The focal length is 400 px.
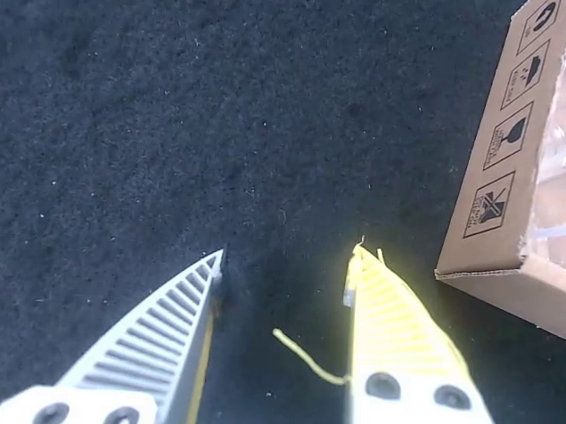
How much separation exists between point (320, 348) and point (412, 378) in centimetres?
8.0

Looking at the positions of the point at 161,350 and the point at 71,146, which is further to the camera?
the point at 71,146

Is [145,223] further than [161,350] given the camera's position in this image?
Yes

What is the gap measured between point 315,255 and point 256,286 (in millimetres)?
28

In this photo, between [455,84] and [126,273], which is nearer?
[126,273]

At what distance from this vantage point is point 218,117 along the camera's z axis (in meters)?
0.17

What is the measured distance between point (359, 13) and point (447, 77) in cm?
5.2

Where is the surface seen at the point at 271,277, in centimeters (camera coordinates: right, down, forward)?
(-0.5, 2.6, 16.1)

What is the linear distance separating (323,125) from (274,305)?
81mm

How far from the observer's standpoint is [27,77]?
165mm

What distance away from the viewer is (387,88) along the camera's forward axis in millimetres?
189

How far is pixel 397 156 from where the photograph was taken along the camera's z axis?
18.2 centimetres

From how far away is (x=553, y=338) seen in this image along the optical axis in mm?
173

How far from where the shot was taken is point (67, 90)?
0.546 ft

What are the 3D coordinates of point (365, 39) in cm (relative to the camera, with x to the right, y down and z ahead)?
(3.9, -8.2, 19.4)

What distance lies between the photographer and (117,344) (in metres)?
0.09

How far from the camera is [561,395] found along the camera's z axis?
167 mm
